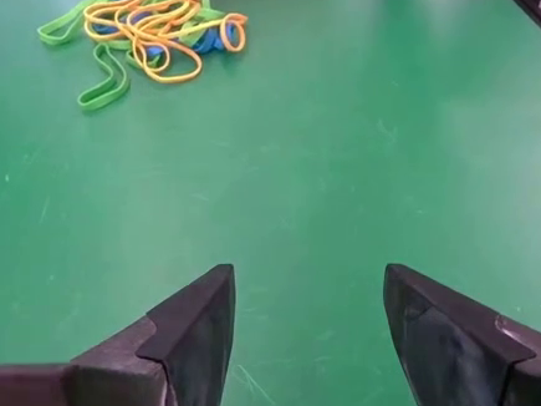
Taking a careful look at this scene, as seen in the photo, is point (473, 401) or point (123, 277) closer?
point (473, 401)

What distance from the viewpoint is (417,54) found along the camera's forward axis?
309mm

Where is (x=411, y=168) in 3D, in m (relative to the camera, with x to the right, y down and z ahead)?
(0.084, -0.020, 0.241)

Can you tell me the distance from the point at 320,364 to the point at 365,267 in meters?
0.054

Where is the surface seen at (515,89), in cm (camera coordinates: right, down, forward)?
(17.3, -8.0, 28.4)

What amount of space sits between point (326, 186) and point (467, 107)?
12.0 cm

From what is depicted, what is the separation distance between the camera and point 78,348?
7.06 inches

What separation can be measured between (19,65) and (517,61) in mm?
377

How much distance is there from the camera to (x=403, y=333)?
92 millimetres

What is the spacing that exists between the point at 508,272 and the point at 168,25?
0.919 ft

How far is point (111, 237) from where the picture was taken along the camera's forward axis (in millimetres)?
215

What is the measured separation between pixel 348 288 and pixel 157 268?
0.315 ft

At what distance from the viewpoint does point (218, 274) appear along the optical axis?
98 mm

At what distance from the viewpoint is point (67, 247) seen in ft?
0.694

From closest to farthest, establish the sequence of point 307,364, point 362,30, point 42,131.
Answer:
1. point 307,364
2. point 42,131
3. point 362,30

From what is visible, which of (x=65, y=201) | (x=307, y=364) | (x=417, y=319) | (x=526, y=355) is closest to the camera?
(x=526, y=355)

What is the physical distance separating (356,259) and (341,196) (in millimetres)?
41

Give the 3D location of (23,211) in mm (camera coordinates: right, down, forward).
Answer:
(-139, 5, 226)

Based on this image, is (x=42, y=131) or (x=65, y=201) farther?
(x=42, y=131)

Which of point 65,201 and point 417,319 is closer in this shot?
point 417,319

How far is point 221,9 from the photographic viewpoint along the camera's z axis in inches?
13.78

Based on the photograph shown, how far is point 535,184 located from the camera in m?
0.232

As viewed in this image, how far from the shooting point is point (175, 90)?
0.938 feet
